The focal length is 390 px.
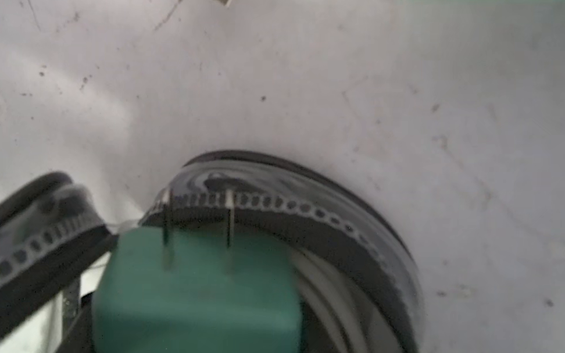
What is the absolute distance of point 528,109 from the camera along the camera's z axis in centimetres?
8.4

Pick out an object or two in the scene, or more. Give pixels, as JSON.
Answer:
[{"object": "two-tone green square plug adapter", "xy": [195, 307]}, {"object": "coiled thin white cable", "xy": [335, 307]}]

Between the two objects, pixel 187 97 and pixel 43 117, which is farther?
pixel 43 117

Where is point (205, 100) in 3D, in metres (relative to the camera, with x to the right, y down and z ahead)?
(-0.021, -0.019, 0.103)

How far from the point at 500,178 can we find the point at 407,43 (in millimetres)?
30

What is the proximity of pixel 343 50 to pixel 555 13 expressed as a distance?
0.04 meters

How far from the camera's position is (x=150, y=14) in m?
0.10

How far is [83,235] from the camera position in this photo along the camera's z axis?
0.220 ft

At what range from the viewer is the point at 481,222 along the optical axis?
95mm

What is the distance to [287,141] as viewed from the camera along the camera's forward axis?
0.10m

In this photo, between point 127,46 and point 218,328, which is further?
point 127,46

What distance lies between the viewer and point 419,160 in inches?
3.68

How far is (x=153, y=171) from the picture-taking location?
118 mm

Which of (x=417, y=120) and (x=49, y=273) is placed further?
(x=417, y=120)

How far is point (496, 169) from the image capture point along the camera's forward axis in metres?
0.09

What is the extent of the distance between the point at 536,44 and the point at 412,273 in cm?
5.1

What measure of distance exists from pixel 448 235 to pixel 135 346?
0.225 feet

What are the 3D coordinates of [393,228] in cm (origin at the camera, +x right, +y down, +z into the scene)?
(2.4, 1.0, 10.1)
